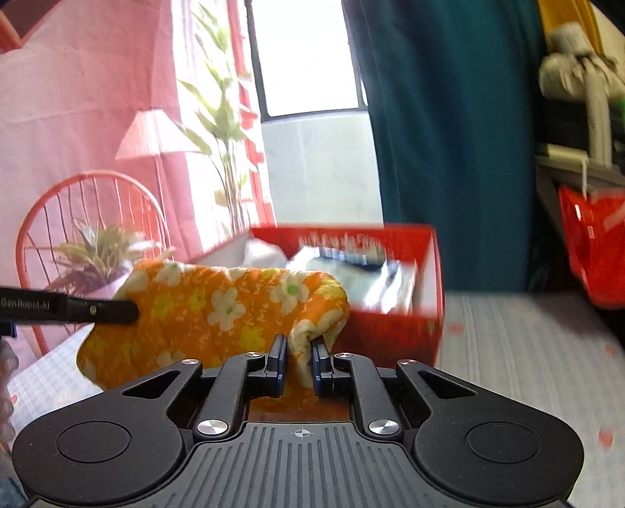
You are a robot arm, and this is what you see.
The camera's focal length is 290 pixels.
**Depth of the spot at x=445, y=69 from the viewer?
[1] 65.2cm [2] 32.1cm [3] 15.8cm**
2

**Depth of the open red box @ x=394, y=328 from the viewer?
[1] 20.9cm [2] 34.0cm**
1

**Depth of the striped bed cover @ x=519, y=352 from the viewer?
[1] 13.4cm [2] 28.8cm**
2

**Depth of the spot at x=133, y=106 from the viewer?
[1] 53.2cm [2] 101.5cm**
1

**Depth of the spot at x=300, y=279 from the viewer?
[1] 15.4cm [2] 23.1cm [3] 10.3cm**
1

